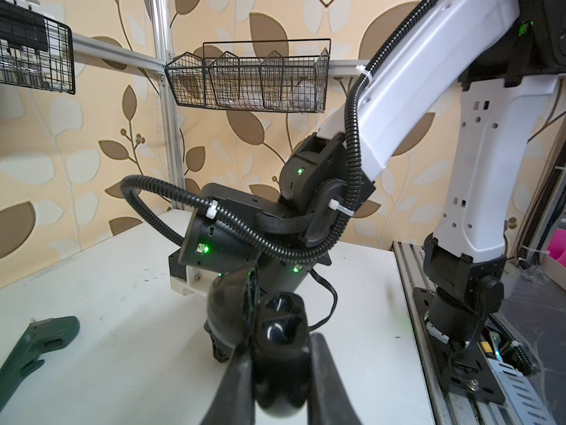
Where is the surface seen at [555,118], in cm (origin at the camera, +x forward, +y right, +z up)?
(50.0, 57.2, 18.4)

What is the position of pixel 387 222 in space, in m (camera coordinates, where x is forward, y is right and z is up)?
(0.674, 0.294, -0.028)

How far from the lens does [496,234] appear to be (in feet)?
0.96

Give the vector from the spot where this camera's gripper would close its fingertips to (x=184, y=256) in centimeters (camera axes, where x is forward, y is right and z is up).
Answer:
(9.9, -7.9, 1.7)

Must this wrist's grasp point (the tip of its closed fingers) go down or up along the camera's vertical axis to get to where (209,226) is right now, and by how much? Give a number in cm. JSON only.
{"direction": "up", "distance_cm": 4.0}

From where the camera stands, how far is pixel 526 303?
17.96 inches

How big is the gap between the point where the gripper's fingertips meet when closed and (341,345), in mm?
307

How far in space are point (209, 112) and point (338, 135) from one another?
64.5 centimetres

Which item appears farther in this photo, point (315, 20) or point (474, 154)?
point (315, 20)

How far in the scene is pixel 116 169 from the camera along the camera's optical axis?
63.3 cm

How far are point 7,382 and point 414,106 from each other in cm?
50.9

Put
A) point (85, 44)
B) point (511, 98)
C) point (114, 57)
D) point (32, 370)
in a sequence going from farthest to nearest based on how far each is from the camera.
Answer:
1. point (114, 57)
2. point (85, 44)
3. point (32, 370)
4. point (511, 98)

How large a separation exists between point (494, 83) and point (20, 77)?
580mm

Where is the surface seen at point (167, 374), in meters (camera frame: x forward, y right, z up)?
(0.301, -0.147, -0.192)

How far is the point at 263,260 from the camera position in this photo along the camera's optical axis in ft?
0.73

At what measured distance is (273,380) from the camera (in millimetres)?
77

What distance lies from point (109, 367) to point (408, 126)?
0.44 meters

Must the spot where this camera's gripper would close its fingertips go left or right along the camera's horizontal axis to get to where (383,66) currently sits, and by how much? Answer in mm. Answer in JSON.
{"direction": "right", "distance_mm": 89}

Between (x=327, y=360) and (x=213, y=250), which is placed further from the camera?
(x=213, y=250)

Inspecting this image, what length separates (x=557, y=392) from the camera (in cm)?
30.6

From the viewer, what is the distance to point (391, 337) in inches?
14.76

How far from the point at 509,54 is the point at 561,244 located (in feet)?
1.84

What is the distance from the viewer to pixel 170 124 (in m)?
0.77

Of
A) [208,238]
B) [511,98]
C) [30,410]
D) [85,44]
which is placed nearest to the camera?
[208,238]

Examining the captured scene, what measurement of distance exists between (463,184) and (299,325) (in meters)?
0.31

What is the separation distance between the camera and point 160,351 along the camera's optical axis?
0.33m

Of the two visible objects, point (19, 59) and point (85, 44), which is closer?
point (19, 59)
